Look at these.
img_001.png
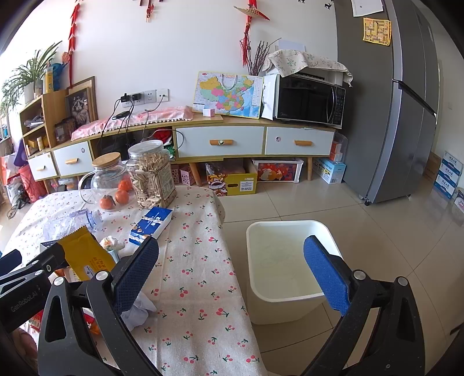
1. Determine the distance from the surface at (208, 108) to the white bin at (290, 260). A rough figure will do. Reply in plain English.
Between the surface at (208, 108) and the white bin at (290, 260), the distance is 0.94 metres.
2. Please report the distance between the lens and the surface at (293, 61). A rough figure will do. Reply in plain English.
The camera is separated from the surface at (293, 61) by 0.69 metres.
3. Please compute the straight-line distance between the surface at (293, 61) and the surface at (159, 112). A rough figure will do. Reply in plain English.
Between the surface at (293, 61) and the surface at (159, 112), the distance is 0.76 metres.
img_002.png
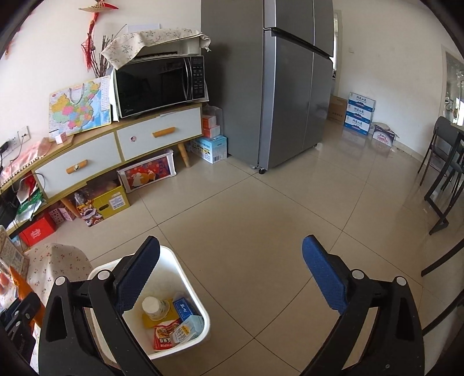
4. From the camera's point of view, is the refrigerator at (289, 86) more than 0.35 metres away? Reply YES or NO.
YES
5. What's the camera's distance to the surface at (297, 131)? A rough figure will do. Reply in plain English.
The surface at (297, 131) lies at roughly 1.07 metres from the camera.
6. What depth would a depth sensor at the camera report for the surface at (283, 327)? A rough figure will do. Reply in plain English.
Relative to the camera, the surface at (283, 327) sits at a depth of 0.41 metres.
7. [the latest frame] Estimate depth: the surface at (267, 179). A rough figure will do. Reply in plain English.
Looking through the camera, the surface at (267, 179) is about 1.02 metres away.
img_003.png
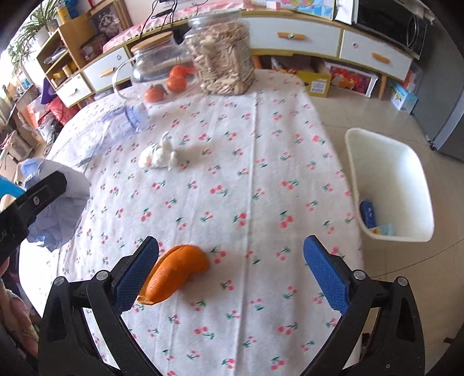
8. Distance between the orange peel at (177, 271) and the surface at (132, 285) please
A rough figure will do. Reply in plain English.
From the orange peel at (177, 271) to the surface at (132, 285) it is 0.08 metres.
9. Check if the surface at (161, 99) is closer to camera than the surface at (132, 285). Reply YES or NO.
NO
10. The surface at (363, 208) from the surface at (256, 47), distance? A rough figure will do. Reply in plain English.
The actual distance between the surface at (363, 208) and the surface at (256, 47) is close to 0.78 metres.
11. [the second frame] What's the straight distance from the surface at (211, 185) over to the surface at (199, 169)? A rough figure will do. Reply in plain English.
The surface at (211, 185) and the surface at (199, 169) sit about 0.18 metres from each other.
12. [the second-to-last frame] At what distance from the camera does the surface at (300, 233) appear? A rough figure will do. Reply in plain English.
The distance from the camera to the surface at (300, 233) is 0.71 metres.
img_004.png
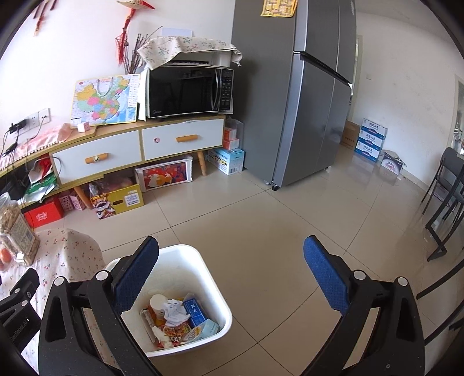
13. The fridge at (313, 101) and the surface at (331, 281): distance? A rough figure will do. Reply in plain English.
Taking depth into account, the fridge at (313, 101) and the surface at (331, 281) are 1.04 metres apart.
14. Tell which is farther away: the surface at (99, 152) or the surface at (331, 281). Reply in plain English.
Depth comparison of the surface at (99, 152) and the surface at (331, 281): the farther is the surface at (99, 152).
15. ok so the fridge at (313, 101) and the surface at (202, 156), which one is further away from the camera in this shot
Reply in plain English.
Between the surface at (202, 156) and the fridge at (313, 101), the one that lies farther from the camera is the surface at (202, 156).
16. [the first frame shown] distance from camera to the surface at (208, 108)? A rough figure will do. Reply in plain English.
The surface at (208, 108) appears at a camera distance of 1.02 metres.
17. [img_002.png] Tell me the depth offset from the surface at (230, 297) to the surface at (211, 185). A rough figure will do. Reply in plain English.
The additional distance from the camera to the surface at (211, 185), beyond the surface at (230, 297), is 0.48 metres.
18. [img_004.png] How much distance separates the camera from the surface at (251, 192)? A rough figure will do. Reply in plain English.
From where the picture was taken, the surface at (251, 192) is about 1.07 metres away.
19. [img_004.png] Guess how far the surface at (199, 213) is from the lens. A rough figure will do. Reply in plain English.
The distance between the lens and the surface at (199, 213) is 0.88 metres.
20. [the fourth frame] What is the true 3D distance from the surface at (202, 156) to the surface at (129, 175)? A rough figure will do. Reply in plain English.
From the surface at (202, 156) to the surface at (129, 175) it is 0.47 metres.
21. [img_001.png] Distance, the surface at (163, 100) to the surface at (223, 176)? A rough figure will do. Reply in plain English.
Measured point to point, the surface at (163, 100) and the surface at (223, 176) are 0.66 metres apart.
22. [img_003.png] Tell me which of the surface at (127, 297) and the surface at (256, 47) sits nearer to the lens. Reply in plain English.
Comparing the surface at (127, 297) and the surface at (256, 47), the smaller distance from the camera belongs to the surface at (127, 297).
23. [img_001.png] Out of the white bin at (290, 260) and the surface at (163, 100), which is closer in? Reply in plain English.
Weighing the white bin at (290, 260) against the surface at (163, 100) for camera distance, the nearer is the white bin at (290, 260).
